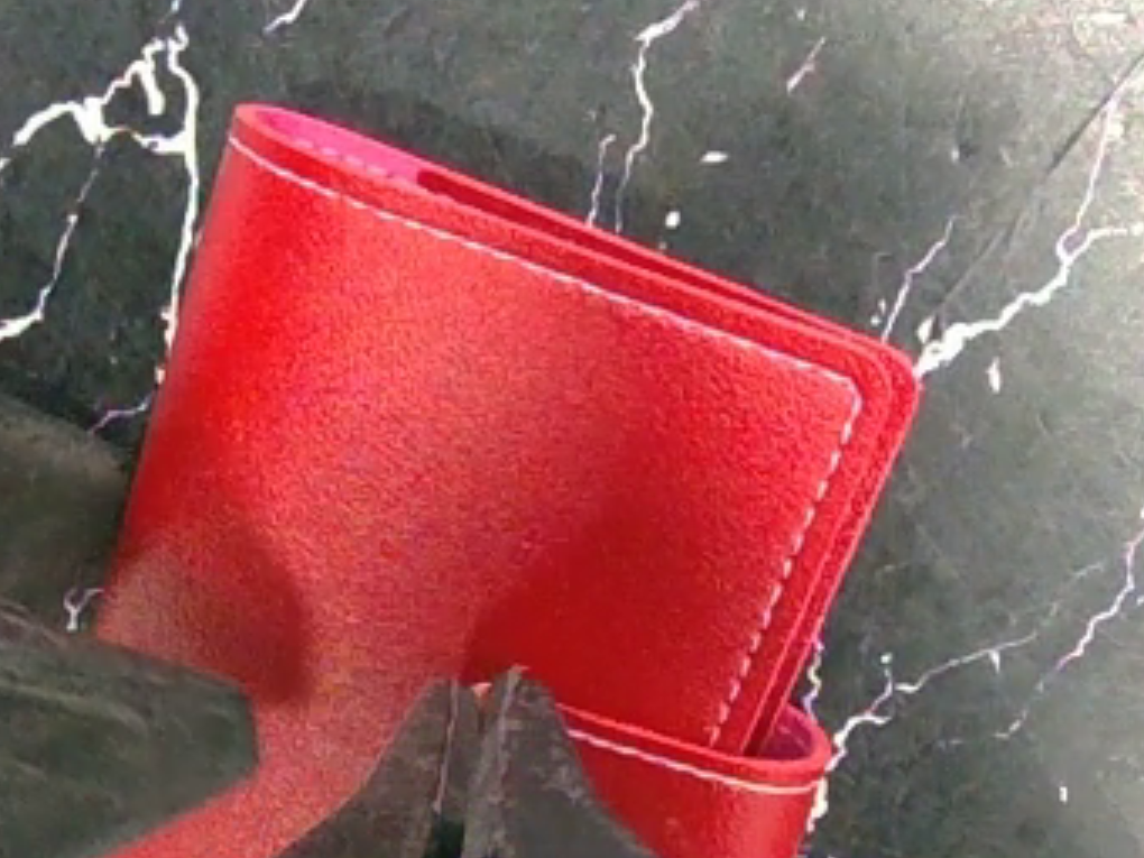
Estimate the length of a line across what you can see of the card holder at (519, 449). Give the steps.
Actual size ≈ 7.7 cm
Edges: (124, 518), (789, 701)
Apparent size = √((789 − 124)² + (701 − 518)²) = 690 px
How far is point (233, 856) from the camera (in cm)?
16.9
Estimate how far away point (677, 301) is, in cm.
13.8
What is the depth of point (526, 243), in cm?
14.0
